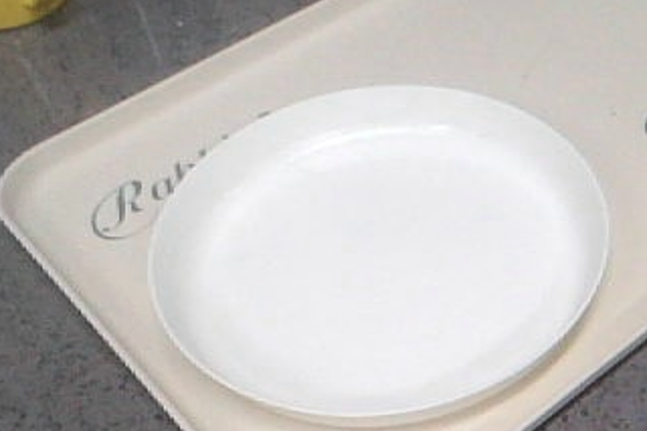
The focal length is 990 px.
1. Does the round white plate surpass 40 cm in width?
No
